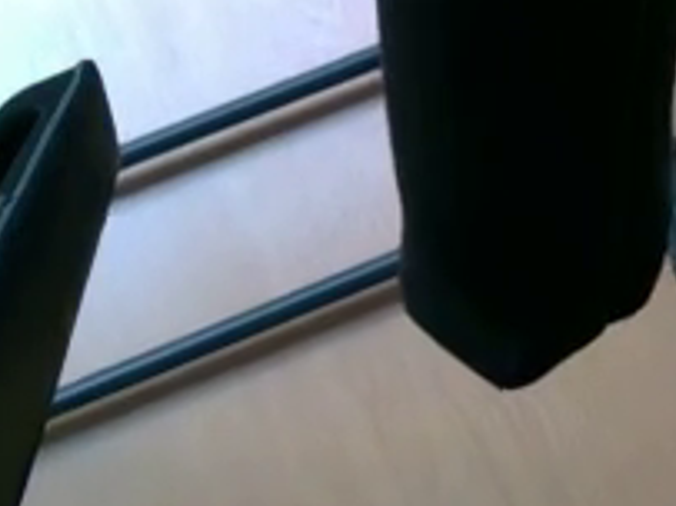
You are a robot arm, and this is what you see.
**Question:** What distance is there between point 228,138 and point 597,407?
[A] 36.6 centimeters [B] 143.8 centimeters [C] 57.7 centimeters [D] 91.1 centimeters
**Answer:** A

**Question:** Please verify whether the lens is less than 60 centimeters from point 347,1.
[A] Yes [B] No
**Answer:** B

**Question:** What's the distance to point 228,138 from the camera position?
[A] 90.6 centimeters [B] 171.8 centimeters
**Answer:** A

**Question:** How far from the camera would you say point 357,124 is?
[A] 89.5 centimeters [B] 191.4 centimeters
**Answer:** A

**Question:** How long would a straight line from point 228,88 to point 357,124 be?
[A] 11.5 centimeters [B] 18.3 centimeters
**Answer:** A

